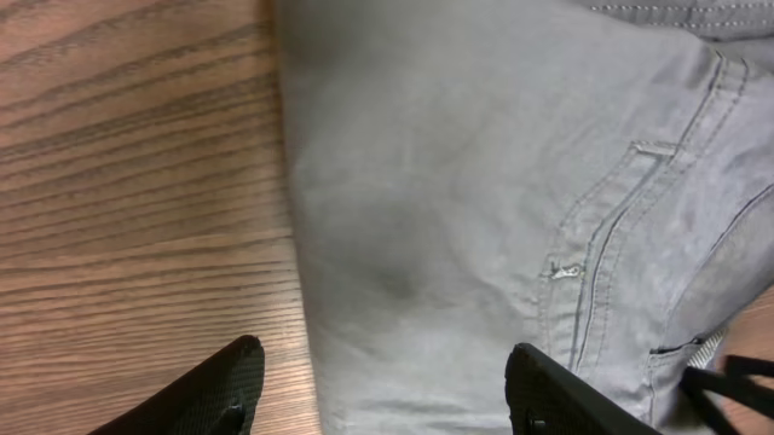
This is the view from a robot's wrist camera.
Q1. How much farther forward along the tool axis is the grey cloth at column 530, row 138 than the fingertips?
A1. 11.1 cm along the approach axis.

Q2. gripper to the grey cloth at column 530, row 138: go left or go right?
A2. Looks like right.

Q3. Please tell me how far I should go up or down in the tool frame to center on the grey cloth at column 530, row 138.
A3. Go 2.5 cm up.

